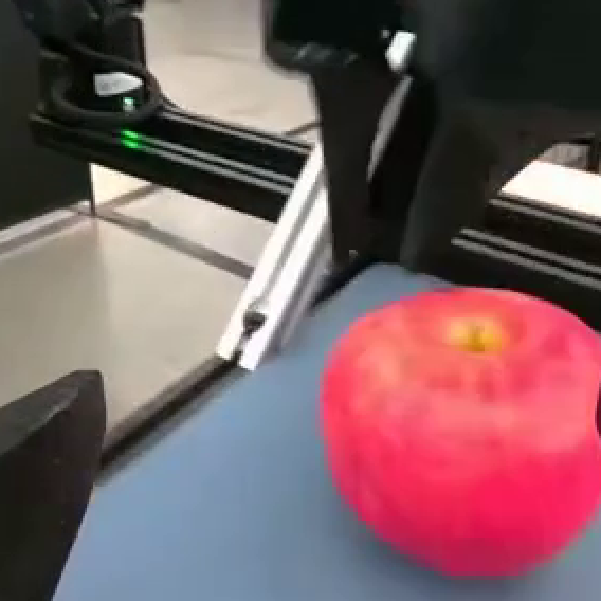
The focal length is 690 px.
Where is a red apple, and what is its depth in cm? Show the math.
Pixel: (462, 373)
Opposite edges: (463, 288), (468, 574)
Apparent size = sqrt((468 - 463)^2 + (574 - 288)^2) = 286 px
True size ≈ 6.7 cm
Depth = focal length * true size / apparent size = 690 * 6.7 / 286 = 16.2 cm
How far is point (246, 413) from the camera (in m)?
0.227
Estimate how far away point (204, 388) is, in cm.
24.0
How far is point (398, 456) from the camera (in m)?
0.150
